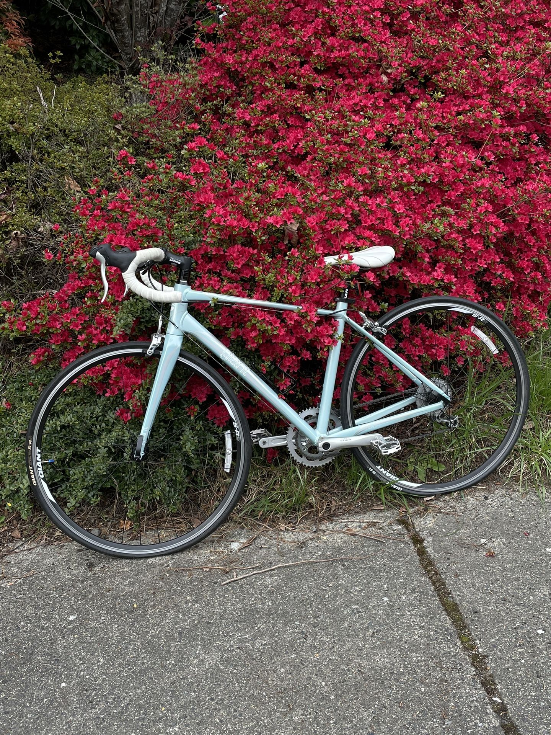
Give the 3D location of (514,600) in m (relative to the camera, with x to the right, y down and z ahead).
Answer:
(0.91, 0.89, 2.29)

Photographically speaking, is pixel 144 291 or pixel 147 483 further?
pixel 147 483

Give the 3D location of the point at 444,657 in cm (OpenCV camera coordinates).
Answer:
(58, 99, 206)

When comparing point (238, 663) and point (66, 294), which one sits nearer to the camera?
point (238, 663)

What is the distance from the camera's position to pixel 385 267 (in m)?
2.91

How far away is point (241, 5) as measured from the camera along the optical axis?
3844 mm

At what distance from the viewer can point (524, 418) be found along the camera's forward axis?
9.85ft

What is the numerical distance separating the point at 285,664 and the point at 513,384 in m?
1.94

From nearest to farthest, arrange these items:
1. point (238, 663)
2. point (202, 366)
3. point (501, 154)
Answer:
point (238, 663), point (202, 366), point (501, 154)

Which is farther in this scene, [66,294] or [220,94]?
[220,94]

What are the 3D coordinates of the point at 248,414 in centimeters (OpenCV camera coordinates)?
(-14, 24, 305)

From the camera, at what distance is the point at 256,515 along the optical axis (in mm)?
2857

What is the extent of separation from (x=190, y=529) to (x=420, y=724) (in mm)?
1319

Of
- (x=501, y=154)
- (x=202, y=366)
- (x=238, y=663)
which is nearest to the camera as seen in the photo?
(x=238, y=663)

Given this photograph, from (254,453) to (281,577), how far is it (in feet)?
2.34

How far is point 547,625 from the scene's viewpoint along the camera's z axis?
2.18 metres

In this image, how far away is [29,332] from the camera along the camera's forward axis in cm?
281

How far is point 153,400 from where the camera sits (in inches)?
100

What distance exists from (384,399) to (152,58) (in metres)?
3.44

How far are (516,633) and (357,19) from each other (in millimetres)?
3409

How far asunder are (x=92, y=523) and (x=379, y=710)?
1557mm

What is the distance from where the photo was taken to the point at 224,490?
9.63 feet

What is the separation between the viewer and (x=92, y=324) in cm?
284
